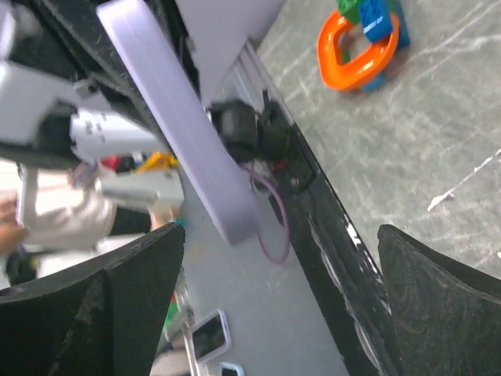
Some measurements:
left or right for the lilac phone case at column 146, row 54
Reply in plain English. -> With respect to the fingers, the lilac phone case at column 146, row 54 is located on the left.
